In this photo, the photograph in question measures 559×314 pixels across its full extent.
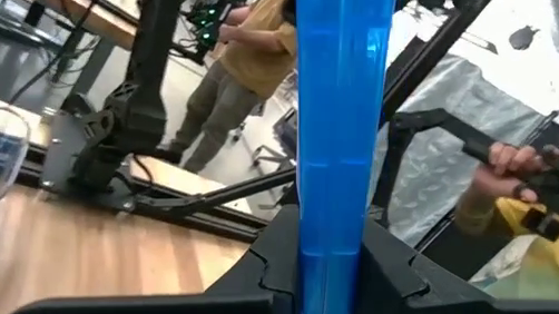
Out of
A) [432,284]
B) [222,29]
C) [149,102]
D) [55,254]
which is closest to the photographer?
[432,284]

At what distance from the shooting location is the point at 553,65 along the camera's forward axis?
2.936 meters

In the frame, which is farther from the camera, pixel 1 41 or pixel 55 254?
pixel 1 41

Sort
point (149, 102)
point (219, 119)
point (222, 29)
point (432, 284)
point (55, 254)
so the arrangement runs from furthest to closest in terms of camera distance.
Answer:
point (219, 119) > point (222, 29) > point (149, 102) > point (55, 254) > point (432, 284)

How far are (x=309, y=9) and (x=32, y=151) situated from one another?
0.591 meters

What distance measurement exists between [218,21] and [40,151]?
136.2 cm

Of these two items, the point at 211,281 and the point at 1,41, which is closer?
the point at 211,281

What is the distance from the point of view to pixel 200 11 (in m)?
1.757

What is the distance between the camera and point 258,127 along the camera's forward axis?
13.700ft

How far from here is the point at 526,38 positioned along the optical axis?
3.071 m

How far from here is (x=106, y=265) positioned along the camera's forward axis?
0.469 meters

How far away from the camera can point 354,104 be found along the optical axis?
64 mm

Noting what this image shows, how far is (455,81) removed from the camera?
2428 mm

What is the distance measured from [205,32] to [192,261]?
1.366m

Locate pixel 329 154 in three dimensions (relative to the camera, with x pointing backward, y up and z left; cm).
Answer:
(-6.9, 0.1, -0.9)

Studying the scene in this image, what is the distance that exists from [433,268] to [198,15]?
1874mm

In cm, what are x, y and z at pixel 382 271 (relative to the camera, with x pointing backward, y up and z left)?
(-6.9, -2.2, -2.0)

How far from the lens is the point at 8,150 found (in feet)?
1.640

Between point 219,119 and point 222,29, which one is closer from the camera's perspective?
point 222,29

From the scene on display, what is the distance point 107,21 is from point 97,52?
14.3cm

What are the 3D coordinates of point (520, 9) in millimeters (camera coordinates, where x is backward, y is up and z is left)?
(-3097, 1311, -2140)

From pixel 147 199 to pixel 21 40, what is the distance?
235.3 centimetres

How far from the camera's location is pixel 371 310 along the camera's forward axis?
0.076 m
